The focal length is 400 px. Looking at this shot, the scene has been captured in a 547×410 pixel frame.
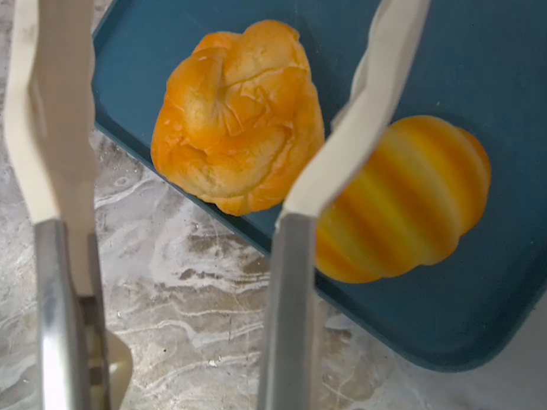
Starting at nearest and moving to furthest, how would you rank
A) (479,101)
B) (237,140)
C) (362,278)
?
(237,140) < (362,278) < (479,101)

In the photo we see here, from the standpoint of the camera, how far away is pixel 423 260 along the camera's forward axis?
0.660 ft

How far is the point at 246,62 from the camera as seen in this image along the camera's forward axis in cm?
18.7

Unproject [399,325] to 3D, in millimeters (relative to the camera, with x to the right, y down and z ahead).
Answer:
(63, 59, 235)

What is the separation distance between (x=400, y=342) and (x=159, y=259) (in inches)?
5.38

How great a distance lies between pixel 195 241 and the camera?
0.763 feet

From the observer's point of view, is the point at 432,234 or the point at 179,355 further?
the point at 179,355

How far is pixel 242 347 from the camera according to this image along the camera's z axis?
232 millimetres

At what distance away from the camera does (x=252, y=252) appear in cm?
23.4

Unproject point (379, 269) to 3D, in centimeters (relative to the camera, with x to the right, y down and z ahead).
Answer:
(4.6, 2.8, 20.2)

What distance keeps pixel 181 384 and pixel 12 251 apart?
5.14 inches

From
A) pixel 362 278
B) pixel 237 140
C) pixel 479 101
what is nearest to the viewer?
pixel 237 140

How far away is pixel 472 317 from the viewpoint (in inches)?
9.35

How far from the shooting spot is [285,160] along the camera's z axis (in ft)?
0.624

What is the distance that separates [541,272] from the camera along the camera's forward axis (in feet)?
0.768

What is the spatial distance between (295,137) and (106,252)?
0.426 ft

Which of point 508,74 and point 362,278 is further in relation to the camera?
point 508,74

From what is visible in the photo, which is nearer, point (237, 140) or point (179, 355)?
point (237, 140)

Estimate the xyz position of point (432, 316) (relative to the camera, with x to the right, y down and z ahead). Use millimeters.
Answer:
(79, 54, 236)

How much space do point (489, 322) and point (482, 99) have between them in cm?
10.8

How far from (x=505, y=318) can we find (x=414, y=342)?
0.143 feet

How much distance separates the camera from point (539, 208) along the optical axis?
0.242 metres

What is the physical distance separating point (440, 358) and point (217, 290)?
118 millimetres
